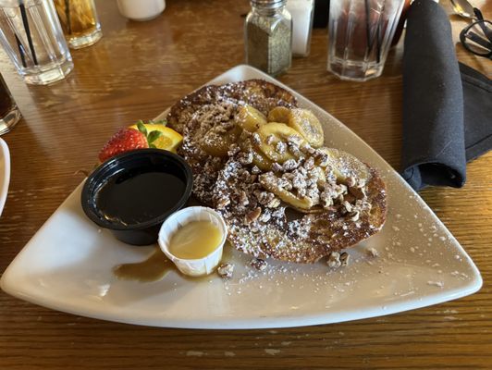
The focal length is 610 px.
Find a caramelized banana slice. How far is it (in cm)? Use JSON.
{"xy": [284, 193], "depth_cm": 41.0}
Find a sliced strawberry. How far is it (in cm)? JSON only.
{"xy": [123, 143], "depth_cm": 44.9}
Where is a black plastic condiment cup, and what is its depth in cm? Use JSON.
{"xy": [129, 166], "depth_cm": 44.5}
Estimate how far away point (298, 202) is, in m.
0.412
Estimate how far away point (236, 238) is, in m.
0.407
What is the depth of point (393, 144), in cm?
49.5
